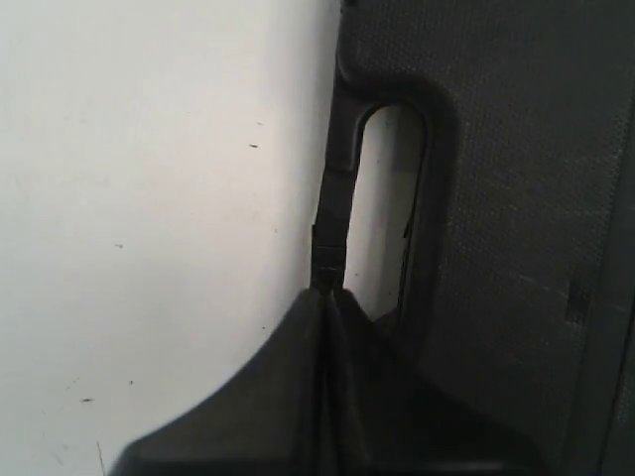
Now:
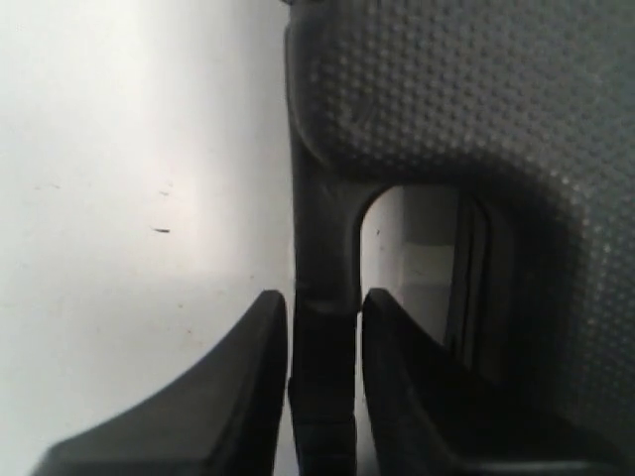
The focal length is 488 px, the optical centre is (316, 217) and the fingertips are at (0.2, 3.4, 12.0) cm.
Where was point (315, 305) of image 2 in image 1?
[331, 163]
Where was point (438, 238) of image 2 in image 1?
[410, 166]
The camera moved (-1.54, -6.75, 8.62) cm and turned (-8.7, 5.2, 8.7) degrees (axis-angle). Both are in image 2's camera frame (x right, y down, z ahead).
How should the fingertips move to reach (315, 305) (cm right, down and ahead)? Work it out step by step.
Match in image 1: (331, 163)
Lens distortion: small
With the camera's turn undone = (331, 163) rotated by (8.7, -5.2, -8.7) degrees = (272, 88)
Disparity in y = 88 - 305 = -217 px
Pixels from centre = 88 - 217 = -129 px
Depth = (focal length × move down - pixels from centre × move ahead) / disparity = (488 × (-6.75) - (-129) × 8.62) / (-217) = (-3294 - (-1111.98)) / (-217) = -2182.02 / (-217) = 10.1 cm
Right of the camera = (x - centre x) × depth / focal length = (315 - 316) × 10.1 / 488 = 0.0 cm
Down from the camera = (y - centre y) × depth / focal length = (305 - 217) × 10.1 / 488 = 1.8 cm
From the fingertips = (right, down, depth) - fingertips = (0.0, 1.8, 10.1) - (0.2, 3.4, 12.0) = (-0.2, -1.6, -1.9) cm
Between the fingers? no
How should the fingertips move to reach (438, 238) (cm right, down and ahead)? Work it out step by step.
Match in image 1: (410, 166)
Lens distortion: small
With the camera's turn undone = (410, 166) rotated by (8.7, -5.2, -8.7) degrees = (352, 80)
Disparity in y = 80 - 238 = -158 px
Pixels from centre = 80 - 217 = -137 px
Depth = (focal length × move down - pixels from centre × move ahead) / disparity = (488 × (-6.75) - (-137) × 8.62) / (-158) = (-3294 - (-1180.94)) / (-158) = -2113.06 / (-158) = 13.4 cm
Right of the camera = (x - centre x) × depth / focal length = (438 - 316) × 13.4 / 488 = 3.4 cm
Down from the camera = (y - centre y) × depth / focal length = (238 - 217) × 13.4 / 488 = 0.6 cm
From the fingertips = (right, down, depth) - fingertips = (3.4, 0.6, 13.4) - (0.2, 3.4, 12.0) = (3.2, -2.8, 1.4) cm
Between the fingers? no
